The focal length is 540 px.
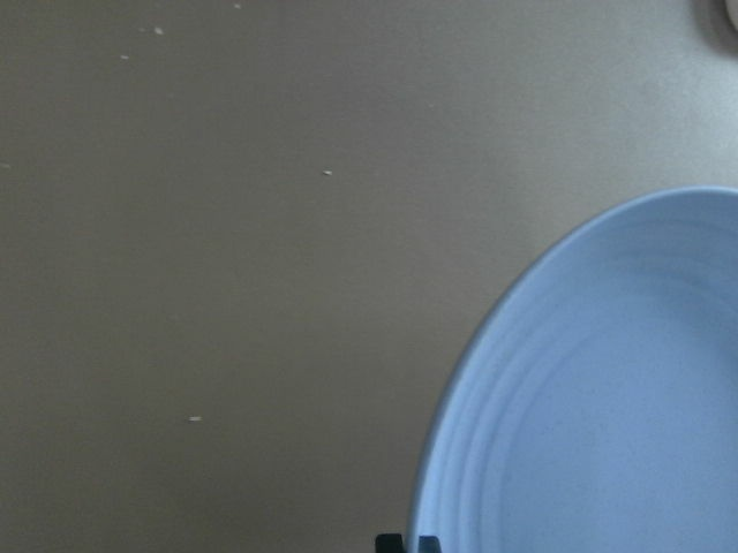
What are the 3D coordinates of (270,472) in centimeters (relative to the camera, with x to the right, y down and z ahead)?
(-4.6, 9.0, 24.8)

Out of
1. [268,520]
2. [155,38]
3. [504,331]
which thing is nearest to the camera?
[504,331]

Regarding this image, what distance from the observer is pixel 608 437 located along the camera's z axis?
18.3 cm

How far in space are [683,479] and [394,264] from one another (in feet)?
0.49

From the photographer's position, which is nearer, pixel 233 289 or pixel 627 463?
pixel 627 463

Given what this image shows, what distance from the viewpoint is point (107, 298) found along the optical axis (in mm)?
220

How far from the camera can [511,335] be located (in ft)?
0.54

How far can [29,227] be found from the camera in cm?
20.9

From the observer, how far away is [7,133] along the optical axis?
0.20 meters

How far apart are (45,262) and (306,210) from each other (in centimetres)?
10.9

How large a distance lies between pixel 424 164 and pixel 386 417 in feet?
0.43

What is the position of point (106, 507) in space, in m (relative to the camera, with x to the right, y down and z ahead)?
(-0.109, 0.095, 0.222)

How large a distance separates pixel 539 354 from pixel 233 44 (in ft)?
0.60

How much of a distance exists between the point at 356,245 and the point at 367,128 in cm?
5.8

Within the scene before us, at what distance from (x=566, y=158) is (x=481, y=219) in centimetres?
6.9

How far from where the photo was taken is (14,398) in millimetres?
208

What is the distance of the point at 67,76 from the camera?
0.695 feet

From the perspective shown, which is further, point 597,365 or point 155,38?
point 155,38

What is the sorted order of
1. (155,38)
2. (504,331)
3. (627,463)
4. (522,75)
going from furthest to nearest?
(522,75) > (155,38) > (627,463) > (504,331)

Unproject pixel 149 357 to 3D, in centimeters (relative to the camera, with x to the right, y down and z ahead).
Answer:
(-9.3, 3.3, 22.7)

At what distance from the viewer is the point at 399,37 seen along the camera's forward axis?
0.27 m

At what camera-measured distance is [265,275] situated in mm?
245

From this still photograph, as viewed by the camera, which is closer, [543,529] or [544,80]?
[543,529]
